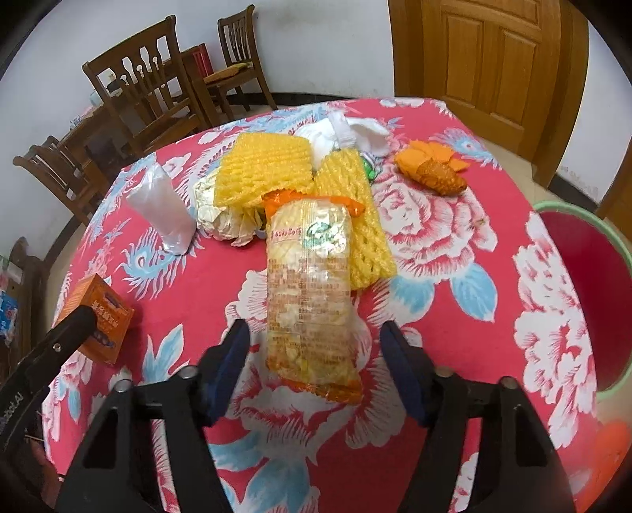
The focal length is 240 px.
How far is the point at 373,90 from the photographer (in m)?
1.140

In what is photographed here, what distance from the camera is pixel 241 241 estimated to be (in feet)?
0.532

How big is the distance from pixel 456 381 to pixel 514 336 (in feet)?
0.271

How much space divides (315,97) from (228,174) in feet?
5.505

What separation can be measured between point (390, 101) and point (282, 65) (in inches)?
61.70

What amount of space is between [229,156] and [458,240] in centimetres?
16.3

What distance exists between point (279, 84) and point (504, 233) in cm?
190.2

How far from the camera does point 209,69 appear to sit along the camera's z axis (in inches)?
58.71

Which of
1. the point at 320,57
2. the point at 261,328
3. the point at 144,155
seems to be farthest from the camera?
the point at 320,57

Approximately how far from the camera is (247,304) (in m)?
0.147

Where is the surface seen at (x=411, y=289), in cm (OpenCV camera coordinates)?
(5.7, 1.7, 13.4)

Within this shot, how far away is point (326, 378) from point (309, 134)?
0.176 m

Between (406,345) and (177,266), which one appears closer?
(406,345)

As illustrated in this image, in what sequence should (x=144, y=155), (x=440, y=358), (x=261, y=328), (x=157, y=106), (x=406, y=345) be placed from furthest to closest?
(x=144, y=155), (x=157, y=106), (x=261, y=328), (x=440, y=358), (x=406, y=345)

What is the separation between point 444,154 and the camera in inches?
6.95

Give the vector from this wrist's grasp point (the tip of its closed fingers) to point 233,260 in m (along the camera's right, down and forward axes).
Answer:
(-0.059, -0.038, 0.039)

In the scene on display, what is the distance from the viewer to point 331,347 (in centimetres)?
10.3

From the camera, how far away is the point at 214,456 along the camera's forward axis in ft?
0.317

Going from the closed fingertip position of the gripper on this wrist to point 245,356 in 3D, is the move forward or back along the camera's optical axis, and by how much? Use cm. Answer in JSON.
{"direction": "back", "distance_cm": 2.4}

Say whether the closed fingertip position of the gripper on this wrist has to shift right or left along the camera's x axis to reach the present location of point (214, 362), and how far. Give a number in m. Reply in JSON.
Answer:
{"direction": "left", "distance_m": 0.039}

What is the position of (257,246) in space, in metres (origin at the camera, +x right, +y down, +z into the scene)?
(-0.041, -0.011, 0.171)

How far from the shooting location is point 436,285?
13.2 cm

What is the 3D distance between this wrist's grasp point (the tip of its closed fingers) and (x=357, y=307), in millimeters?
26

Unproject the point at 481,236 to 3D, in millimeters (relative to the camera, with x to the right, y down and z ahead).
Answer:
(120, -18, 144)

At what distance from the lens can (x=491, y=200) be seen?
159 millimetres

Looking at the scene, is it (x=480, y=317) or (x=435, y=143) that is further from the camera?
(x=435, y=143)

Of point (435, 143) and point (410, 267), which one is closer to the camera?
point (410, 267)
